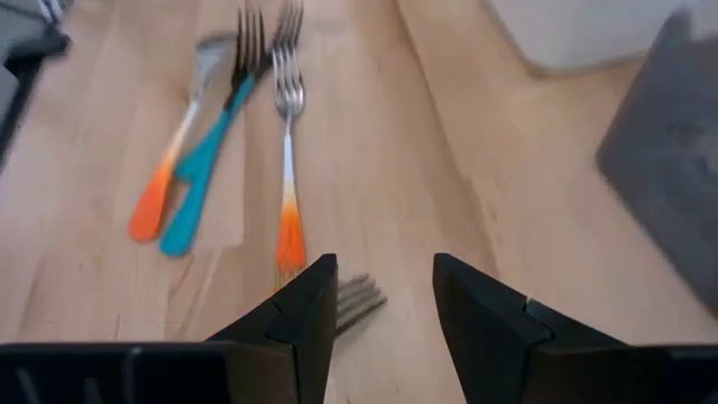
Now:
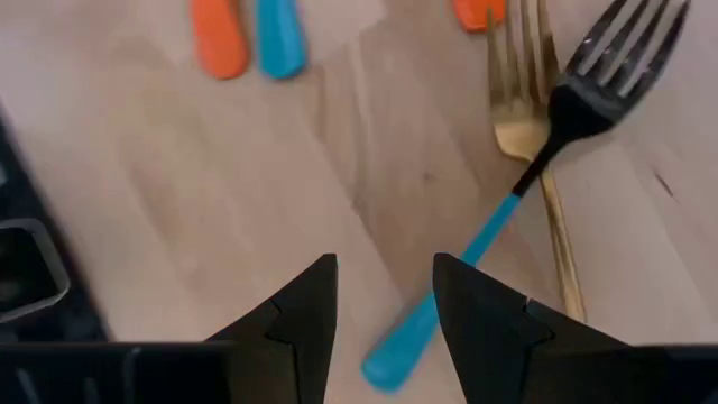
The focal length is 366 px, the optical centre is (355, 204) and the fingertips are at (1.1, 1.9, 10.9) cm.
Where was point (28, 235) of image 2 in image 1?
out of view
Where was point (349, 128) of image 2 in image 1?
[187, 302]
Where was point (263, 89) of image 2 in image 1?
[155, 257]
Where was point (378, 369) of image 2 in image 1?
out of view
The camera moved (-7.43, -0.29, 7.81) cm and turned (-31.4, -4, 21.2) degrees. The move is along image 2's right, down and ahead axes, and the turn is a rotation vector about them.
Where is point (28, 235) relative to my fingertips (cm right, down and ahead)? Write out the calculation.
Same point in image 1: out of view, so can't triangulate
Depth ~ 17.6 cm
Right of the camera ~ -16.0 cm
Down from the camera ~ 1.5 cm
From the fingertips = (right, down, depth) - fingertips = (-16.0, 1.5, 17.6) - (1.1, 1.9, 10.9) = (-17.1, -0.4, 6.7) cm
Would closing now pinch that exact spot? no
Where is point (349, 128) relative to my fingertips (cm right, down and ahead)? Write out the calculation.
Same point in image 1: (187, 302)
Lens distortion: small
Corrected for the turn = (187, 302) rotated by (31.4, 4, -21.2) degrees = (229, 149)
Shift in x = 229 - 349 = -120 px
Pixels from centre = 229 - 355 = -126 px
Depth = (focal length * move right - pixels from centre * move ahead) / shift = (366 * (-7.43) - (-126) * 7.81) / (-120) = (-2719.38 - (-984.06)) / (-120) = -1735.32 / (-120) = 14.5 cm
Right of the camera = (x - centre x) * depth / focal length = (349 - 355) * 14.5 / 366 = -0.2 cm
Down from the camera = (y - centre y) * depth / focal length = (128 - 204) * 14.5 / 366 = -3.0 cm
From the fingertips = (right, down, depth) - fingertips = (-0.2, -3.0, 14.5) - (1.1, 1.9, 10.9) = (-1.3, -4.9, 3.6) cm
Would closing now pinch that exact spot? no
